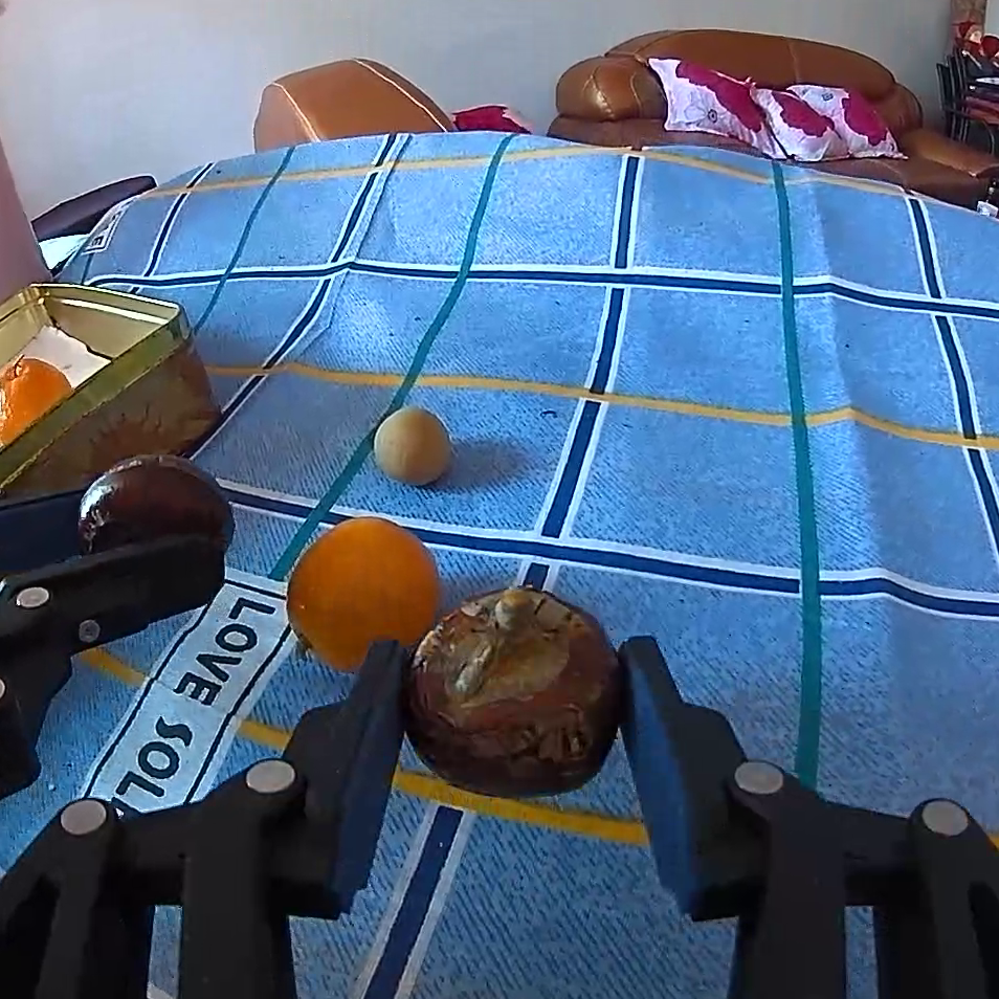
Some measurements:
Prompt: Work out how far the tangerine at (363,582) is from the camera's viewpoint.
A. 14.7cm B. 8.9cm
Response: A. 14.7cm

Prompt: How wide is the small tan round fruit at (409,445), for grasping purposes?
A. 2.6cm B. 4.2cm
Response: A. 2.6cm

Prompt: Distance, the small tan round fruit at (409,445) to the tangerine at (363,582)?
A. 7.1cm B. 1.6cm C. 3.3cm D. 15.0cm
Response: A. 7.1cm

